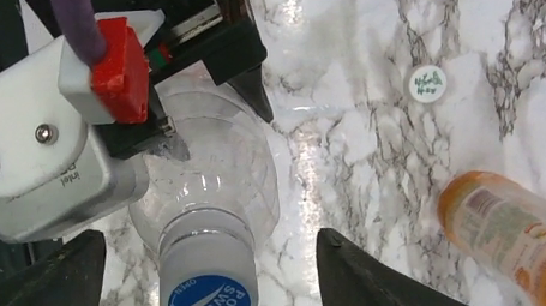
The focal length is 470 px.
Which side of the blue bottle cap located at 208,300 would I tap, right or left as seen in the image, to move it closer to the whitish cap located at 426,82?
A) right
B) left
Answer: B) left
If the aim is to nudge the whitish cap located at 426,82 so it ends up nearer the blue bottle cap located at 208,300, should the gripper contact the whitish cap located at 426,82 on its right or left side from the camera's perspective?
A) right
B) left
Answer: A) right
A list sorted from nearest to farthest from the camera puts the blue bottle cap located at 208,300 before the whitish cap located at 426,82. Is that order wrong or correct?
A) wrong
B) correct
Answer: B) correct
